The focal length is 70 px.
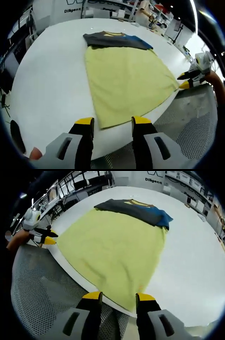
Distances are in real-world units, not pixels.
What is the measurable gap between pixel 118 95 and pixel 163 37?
1783 mm

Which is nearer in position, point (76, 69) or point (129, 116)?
point (129, 116)

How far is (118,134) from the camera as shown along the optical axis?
4.65 inches

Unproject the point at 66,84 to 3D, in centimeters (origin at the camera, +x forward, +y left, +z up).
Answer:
(14.9, 11.0, 0.1)

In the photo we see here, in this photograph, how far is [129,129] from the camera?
0.128m

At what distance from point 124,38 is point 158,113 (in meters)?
0.373

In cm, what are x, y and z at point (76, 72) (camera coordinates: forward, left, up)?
(17.0, 9.6, 3.0)

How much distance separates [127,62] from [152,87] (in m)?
0.112

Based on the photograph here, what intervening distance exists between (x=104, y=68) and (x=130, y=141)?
0.610ft

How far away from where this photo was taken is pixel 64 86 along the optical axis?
0.144m

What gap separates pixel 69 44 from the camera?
0.770 feet

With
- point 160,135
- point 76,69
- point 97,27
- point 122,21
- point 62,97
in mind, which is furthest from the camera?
point 122,21

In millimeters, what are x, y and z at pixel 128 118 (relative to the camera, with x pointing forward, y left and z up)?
(140, -29, -69)

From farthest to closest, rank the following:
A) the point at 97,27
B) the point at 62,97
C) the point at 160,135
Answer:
the point at 97,27, the point at 62,97, the point at 160,135

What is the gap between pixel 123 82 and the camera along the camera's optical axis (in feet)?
0.604

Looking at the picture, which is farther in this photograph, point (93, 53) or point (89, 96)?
point (93, 53)

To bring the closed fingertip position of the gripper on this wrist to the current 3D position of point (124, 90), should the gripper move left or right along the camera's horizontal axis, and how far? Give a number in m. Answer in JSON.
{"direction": "right", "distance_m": 0.028}

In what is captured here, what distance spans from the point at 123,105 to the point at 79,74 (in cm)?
12.7

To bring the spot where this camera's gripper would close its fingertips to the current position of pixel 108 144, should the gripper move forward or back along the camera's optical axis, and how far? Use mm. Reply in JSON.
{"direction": "back", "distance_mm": 21}

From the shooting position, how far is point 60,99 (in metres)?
0.127

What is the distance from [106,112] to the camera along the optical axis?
0.137m

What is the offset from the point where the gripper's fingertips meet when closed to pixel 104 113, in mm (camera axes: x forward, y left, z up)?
(12, 16, -5)

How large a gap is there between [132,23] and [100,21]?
22.09 inches

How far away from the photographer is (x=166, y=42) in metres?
0.822

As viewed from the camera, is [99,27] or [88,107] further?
[99,27]

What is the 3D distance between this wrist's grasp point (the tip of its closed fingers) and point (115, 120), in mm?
21

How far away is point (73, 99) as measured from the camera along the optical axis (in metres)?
0.135
